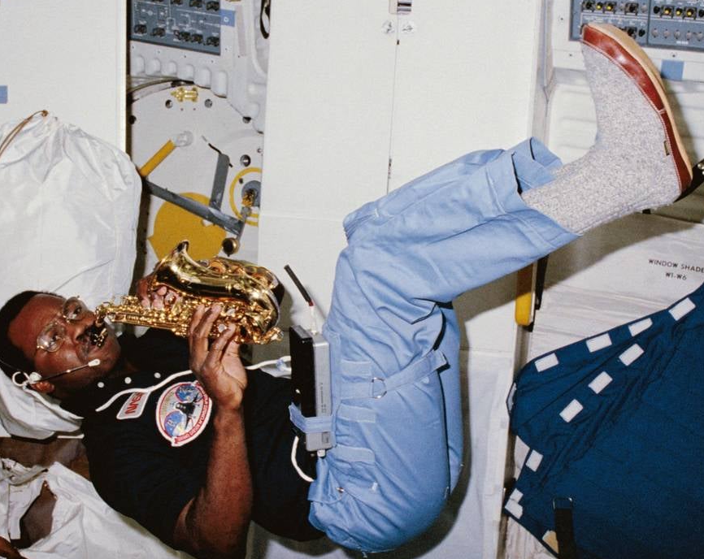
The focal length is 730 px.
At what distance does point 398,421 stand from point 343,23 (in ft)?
4.15

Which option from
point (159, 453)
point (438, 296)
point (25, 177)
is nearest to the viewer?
point (438, 296)

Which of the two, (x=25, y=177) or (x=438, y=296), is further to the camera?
(x=25, y=177)

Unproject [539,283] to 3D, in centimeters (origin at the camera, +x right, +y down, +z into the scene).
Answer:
(65, 2, 254)

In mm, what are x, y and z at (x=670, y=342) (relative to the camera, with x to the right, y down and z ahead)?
(986, 195, 2264)

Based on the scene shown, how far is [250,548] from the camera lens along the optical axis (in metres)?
2.60

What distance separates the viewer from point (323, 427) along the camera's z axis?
181 cm

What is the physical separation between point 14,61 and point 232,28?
80 centimetres

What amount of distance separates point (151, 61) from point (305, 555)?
6.52 ft

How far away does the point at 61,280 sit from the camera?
238cm

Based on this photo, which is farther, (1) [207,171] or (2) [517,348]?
(1) [207,171]

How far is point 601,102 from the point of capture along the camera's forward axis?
157 cm

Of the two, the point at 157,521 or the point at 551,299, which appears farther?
the point at 551,299

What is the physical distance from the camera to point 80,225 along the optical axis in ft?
7.91

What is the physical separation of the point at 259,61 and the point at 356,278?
1.46 m

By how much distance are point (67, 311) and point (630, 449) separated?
174cm

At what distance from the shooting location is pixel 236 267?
6.94ft

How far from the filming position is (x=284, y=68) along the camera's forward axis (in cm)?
234

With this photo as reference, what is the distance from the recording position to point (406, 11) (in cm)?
222

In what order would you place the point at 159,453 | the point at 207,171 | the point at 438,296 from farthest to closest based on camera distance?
1. the point at 207,171
2. the point at 159,453
3. the point at 438,296

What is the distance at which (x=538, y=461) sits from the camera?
2.38 m

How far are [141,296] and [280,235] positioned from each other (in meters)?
0.50

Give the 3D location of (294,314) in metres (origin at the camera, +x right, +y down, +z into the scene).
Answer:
(-0.20, 0.12, 2.49)
